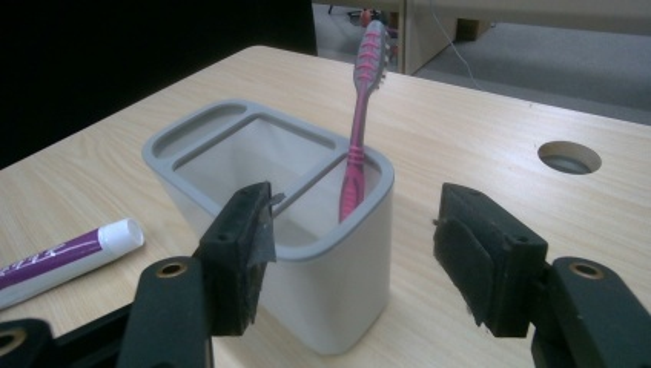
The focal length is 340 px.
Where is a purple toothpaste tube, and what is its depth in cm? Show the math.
Pixel: (39, 272)
Opposite edges: (60, 245), (74, 277)
Size in pixels = √((74 - 60)² + (277 - 245)²) = 35 px
Actual size ≈ 2.9 cm
Distance from the camera = focal length × actual size / size in pixels = 340 × 2.9 / 35 = 28.2 cm
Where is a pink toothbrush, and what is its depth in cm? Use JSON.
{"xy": [353, 184], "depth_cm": 16.9}
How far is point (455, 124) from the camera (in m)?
0.370
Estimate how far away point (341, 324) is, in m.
0.180
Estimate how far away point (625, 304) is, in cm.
5.6
